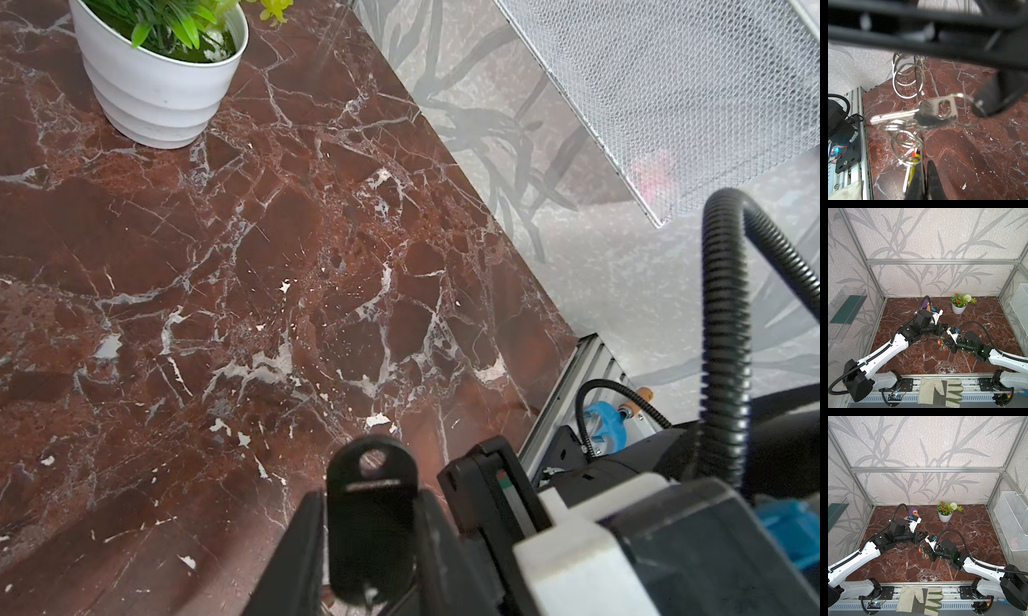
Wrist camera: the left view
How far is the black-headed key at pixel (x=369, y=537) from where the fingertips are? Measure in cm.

~0.4 cm

